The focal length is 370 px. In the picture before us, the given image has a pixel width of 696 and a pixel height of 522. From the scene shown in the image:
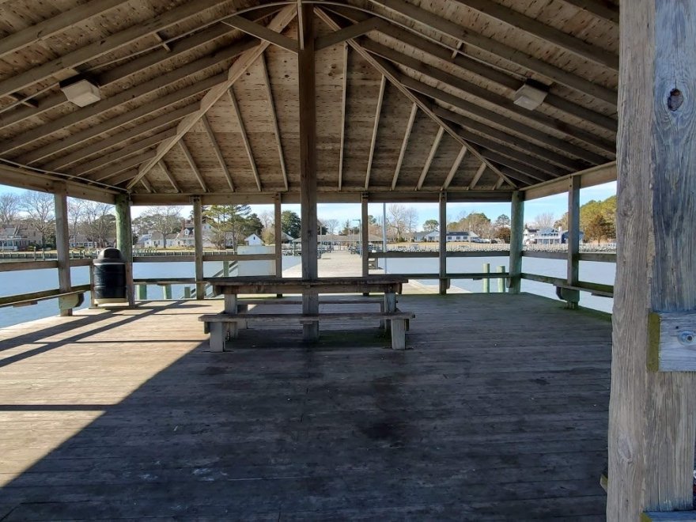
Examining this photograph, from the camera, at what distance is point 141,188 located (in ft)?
29.6

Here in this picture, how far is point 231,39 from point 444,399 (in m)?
5.68

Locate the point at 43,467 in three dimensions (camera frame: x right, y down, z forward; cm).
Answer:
(-191, 129, 231)

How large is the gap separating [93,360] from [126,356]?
34 centimetres

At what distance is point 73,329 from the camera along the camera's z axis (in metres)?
6.12

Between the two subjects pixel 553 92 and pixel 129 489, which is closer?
pixel 129 489

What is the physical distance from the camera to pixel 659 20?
3.47 ft

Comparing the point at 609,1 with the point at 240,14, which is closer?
the point at 609,1

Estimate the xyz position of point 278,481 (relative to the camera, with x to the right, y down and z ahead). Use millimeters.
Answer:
(-407, 1280, 2135)

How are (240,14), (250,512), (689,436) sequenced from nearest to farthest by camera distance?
(689,436) → (250,512) → (240,14)

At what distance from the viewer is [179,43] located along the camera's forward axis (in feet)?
16.1

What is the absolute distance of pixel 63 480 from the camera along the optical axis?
217 centimetres

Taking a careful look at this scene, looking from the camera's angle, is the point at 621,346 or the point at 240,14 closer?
the point at 621,346

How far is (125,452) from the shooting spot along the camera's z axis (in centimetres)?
246

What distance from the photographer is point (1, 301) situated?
5.87 metres

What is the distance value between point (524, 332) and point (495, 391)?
2.59 meters

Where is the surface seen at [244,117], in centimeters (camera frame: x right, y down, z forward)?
(-205, -285, 728)

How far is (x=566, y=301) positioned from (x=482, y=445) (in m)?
6.46

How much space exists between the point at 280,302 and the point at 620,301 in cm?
472

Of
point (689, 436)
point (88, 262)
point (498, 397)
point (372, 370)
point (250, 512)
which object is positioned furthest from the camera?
point (88, 262)

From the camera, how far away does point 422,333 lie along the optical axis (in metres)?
5.58

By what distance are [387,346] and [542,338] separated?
229cm

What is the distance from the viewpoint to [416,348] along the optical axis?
4.80m
